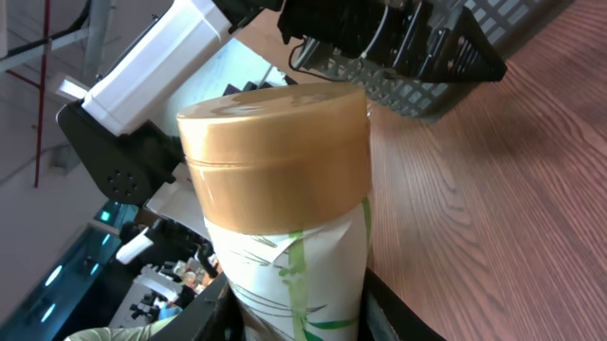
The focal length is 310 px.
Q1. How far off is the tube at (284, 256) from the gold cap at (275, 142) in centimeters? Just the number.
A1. 2.5

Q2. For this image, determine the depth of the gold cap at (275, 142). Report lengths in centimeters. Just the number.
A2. 5.9

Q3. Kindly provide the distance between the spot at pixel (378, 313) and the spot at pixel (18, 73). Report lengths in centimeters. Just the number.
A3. 410.5

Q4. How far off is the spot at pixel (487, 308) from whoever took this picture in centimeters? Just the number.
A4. 32.3

